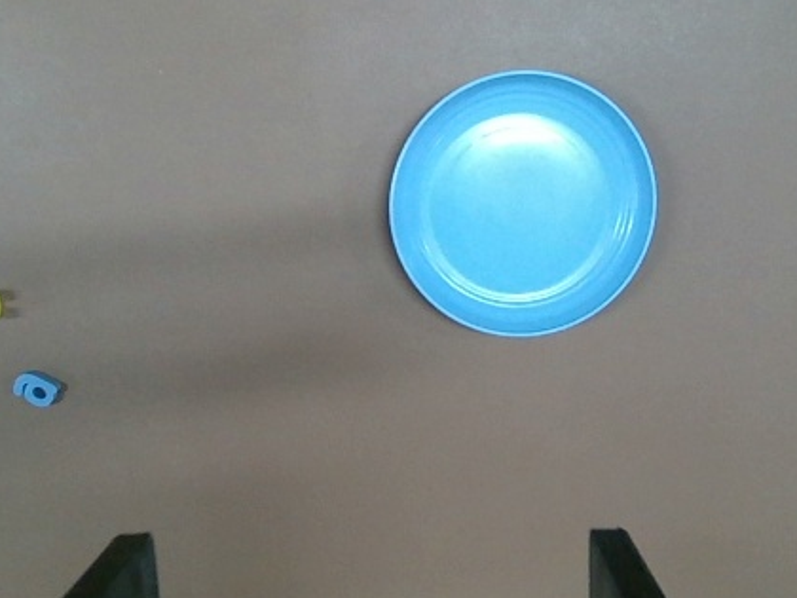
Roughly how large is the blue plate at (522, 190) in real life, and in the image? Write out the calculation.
Physical span ≈ 19.7 cm
Edges: (389, 203), (655, 203)
Span in the image = 655 - 389 = 266 px
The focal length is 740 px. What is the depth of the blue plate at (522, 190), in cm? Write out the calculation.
Distance = focal length · physical span / span in the image = 740 · 19.7 / 266 = 54.8 cm
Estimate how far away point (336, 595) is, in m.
0.638
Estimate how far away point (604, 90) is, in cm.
54.6
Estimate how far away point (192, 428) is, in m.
0.604
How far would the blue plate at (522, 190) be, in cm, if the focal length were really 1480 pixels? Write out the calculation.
Distance = focal length · physical span / span in the image = 1480 · 19.7 / 266 = 109.6 cm
